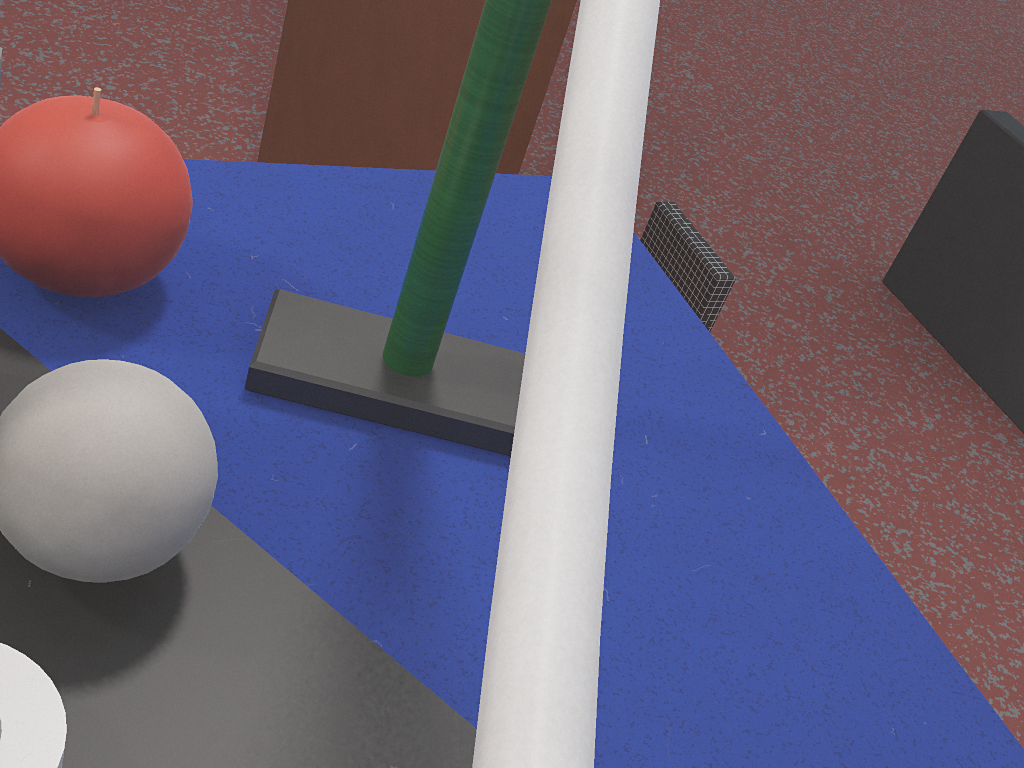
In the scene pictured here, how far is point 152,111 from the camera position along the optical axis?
2.332 m

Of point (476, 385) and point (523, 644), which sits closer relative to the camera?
point (523, 644)

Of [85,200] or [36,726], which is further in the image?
[85,200]

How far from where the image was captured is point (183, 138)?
90.23 inches

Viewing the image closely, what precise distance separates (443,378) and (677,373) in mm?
127

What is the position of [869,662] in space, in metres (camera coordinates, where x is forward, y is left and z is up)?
(0.464, -0.131, -0.102)

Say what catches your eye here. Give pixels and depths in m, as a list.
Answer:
- ball (104, 471): 0.350 m

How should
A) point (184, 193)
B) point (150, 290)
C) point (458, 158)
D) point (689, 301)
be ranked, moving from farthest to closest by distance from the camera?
1. point (689, 301)
2. point (150, 290)
3. point (184, 193)
4. point (458, 158)

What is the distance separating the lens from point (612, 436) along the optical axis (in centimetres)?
15.6

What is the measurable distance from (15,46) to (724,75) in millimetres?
1753

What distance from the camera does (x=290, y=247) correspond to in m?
0.560

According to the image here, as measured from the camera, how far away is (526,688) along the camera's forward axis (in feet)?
0.427

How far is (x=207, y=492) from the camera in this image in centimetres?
37.7

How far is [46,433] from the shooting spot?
0.351m

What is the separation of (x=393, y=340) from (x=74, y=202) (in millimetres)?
124

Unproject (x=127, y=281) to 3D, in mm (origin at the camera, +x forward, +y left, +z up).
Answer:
(472, 143, 38)

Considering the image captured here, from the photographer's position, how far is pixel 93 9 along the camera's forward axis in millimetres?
2569

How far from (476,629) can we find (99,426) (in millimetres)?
142
